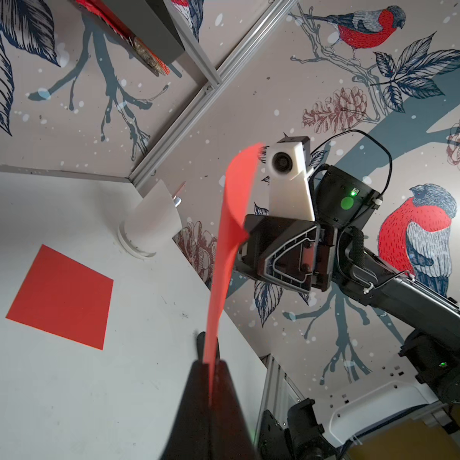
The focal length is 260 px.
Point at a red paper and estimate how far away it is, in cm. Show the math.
Location: (62, 299)
Opposite edges: (54, 334), (86, 266)
Span in pixels = √((86 − 54)² + (334 − 266)²) = 75 px
Physical span ≈ 13.4 cm
Depth = focal length × physical span ÷ span in pixels = 260 × 13.4 ÷ 75 = 46.5 cm
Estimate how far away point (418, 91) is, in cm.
66.4
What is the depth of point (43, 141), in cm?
58.7
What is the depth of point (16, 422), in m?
0.289
